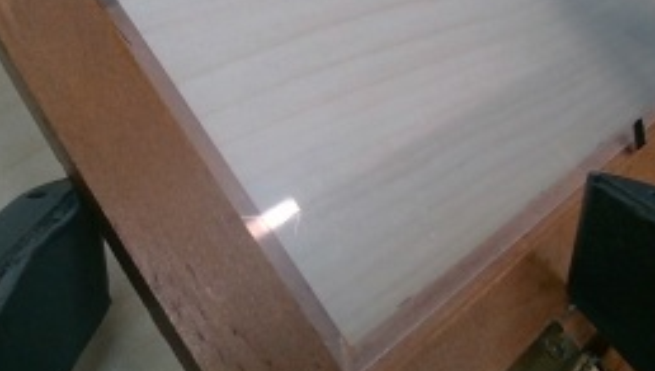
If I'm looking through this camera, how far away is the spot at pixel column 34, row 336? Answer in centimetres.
6.7 cm

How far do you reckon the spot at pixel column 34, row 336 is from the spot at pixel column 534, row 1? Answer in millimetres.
237 mm

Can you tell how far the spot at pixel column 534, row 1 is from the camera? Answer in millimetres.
242 mm

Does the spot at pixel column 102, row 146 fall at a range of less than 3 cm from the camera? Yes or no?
No

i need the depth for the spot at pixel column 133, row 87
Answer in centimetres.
8.2 cm

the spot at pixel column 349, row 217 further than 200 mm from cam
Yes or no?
No

